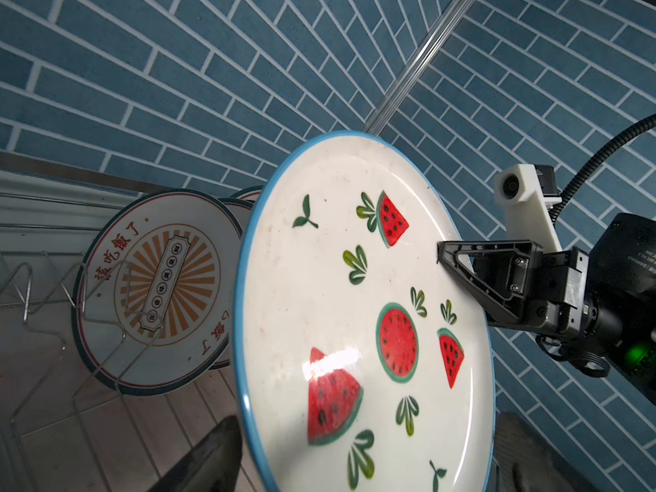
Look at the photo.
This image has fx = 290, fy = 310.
Exercise: find the lateral displacement from the fingertips to the pale plate @ (175, 233).
Answer:
Left: 19 cm
Determine the axial distance between the fingertips and the pale plate @ (175, 233).
Answer:
21 cm
